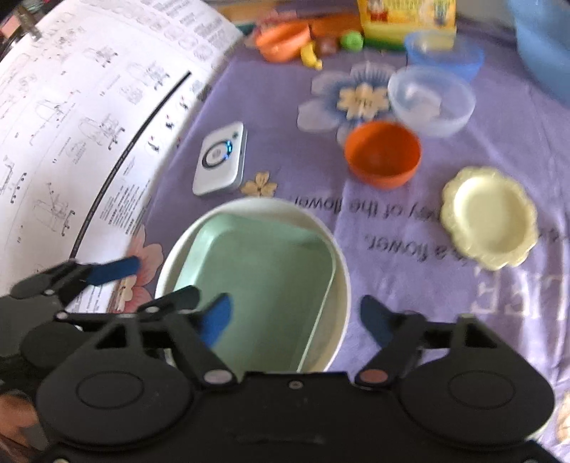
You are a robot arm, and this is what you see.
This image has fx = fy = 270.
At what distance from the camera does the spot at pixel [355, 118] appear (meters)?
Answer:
0.270 m
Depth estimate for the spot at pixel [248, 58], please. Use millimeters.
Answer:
392 mm
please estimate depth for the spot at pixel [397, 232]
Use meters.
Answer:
0.207 m
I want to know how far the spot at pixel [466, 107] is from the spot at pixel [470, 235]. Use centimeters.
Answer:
13.7 cm
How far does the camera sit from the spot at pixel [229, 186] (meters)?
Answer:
0.270 m
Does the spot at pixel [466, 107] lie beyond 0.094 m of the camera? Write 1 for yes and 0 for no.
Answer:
1
